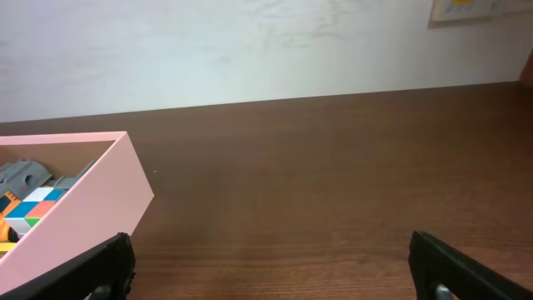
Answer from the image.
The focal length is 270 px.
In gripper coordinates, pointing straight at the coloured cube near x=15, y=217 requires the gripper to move down.
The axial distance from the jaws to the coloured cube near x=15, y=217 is 16 cm.
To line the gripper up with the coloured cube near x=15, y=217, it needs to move 27 cm left.
